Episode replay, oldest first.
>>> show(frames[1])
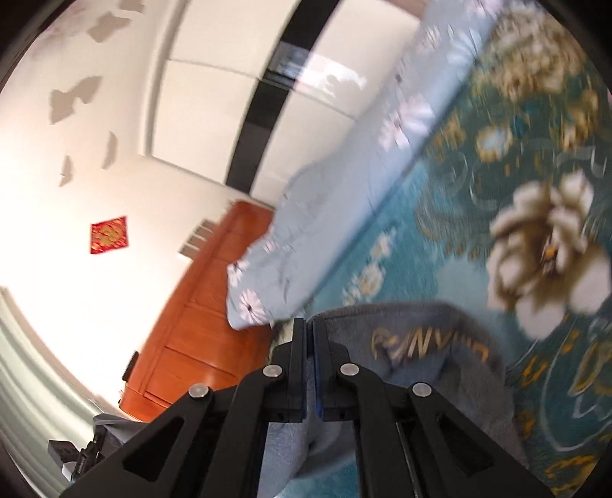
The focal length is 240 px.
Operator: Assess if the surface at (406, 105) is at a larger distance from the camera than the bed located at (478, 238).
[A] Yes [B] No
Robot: [A]
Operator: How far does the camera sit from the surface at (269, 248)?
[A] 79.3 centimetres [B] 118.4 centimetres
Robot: [B]
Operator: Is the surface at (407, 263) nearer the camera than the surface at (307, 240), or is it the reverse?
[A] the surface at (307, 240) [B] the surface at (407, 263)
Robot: [B]
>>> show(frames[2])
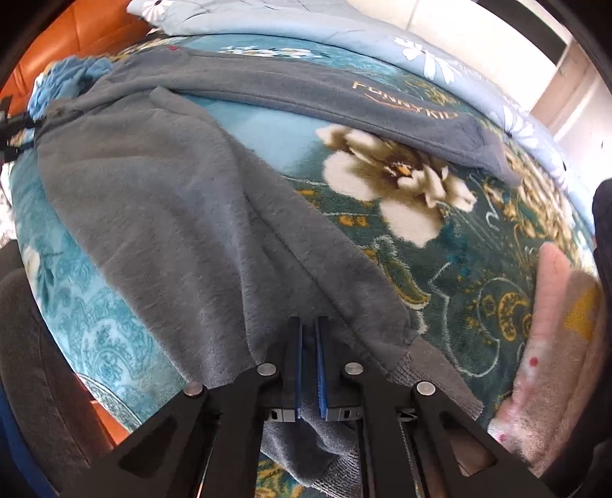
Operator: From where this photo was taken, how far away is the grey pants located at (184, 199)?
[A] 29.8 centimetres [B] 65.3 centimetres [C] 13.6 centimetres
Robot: [C]
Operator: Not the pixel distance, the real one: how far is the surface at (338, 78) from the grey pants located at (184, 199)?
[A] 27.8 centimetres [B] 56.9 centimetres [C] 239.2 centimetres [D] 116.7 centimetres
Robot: [A]
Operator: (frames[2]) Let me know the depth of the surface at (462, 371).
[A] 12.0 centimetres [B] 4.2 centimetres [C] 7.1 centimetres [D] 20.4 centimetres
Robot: [A]
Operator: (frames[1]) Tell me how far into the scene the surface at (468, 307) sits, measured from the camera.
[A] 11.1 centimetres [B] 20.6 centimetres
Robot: [B]
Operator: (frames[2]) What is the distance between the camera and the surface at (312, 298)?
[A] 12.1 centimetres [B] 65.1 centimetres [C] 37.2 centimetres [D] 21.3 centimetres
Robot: [A]
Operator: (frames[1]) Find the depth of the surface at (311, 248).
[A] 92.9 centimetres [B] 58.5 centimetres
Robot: [A]
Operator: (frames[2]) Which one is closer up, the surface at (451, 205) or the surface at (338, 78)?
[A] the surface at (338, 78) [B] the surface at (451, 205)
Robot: [B]
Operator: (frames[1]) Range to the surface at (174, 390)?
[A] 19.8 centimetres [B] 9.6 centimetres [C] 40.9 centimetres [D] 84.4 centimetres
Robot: [D]
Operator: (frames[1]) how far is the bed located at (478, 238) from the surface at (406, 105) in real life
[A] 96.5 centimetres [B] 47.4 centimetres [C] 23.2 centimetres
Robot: [B]
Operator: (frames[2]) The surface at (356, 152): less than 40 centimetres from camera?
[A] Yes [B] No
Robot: [A]
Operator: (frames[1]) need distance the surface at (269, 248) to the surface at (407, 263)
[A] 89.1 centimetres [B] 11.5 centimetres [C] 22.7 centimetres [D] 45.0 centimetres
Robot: [A]
